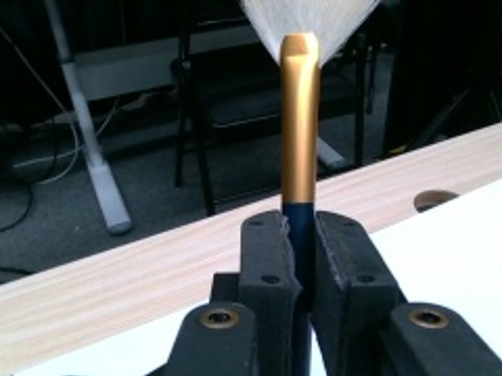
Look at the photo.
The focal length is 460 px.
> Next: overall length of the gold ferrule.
3.5 centimetres
